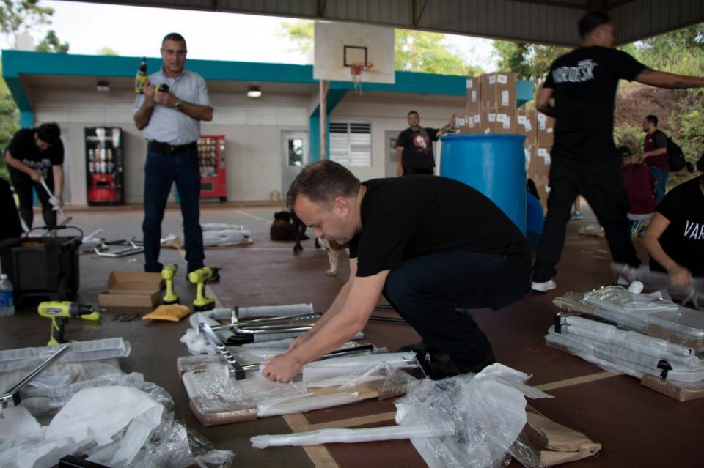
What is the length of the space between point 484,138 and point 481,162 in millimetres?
202

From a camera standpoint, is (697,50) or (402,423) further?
(697,50)

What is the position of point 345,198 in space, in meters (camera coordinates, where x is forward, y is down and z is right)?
(1.93, -0.13, -0.02)

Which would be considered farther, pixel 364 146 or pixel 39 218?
pixel 364 146

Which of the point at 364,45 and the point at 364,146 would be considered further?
the point at 364,146

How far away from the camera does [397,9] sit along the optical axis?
1057 cm

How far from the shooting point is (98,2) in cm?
862

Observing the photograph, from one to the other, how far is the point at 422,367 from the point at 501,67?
2452 centimetres

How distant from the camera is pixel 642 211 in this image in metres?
6.93

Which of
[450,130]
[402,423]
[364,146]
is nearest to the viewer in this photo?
[402,423]

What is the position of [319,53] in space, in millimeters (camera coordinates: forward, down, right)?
(10062, -3336, -603)

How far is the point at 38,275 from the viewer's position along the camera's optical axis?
377 cm

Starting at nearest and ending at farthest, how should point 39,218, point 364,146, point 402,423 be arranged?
point 402,423, point 39,218, point 364,146

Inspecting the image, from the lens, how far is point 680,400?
7.12 feet

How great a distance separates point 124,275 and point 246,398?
93.4 inches

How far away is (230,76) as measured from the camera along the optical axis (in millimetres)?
15148

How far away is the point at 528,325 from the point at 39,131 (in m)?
5.30

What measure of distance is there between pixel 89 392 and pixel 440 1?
34.8ft

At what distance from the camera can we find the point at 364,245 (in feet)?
6.21

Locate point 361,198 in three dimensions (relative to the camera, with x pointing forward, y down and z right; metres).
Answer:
(2.00, -0.13, 0.03)

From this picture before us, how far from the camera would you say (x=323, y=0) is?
32.8 ft

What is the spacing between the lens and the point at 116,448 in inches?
63.6

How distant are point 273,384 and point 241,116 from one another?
52.7ft
